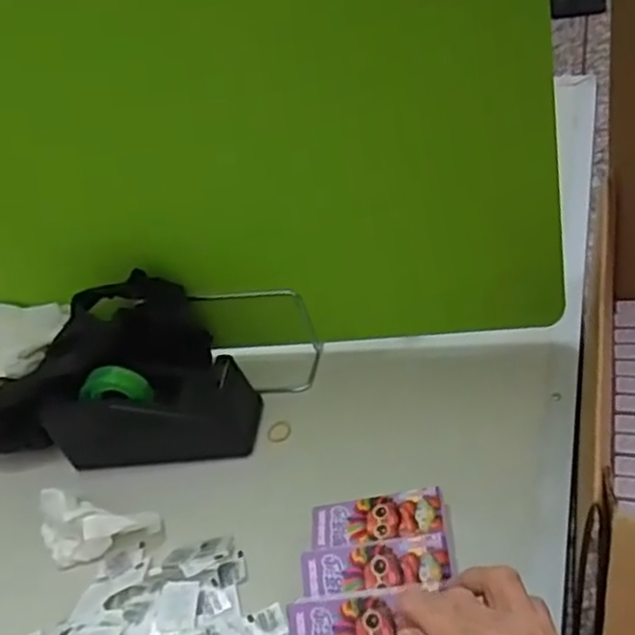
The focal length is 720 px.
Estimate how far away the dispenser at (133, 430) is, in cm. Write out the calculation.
Edge pixels: (41, 421), (262, 403)
Real size: about 17.6 cm
Apparent size = sqrt((262 - 41)^2 + (421 - 403)^2) = 222 px
Depth = focal length * real size / apparent size = 720 * 17.6 / 222 = 57.1 cm
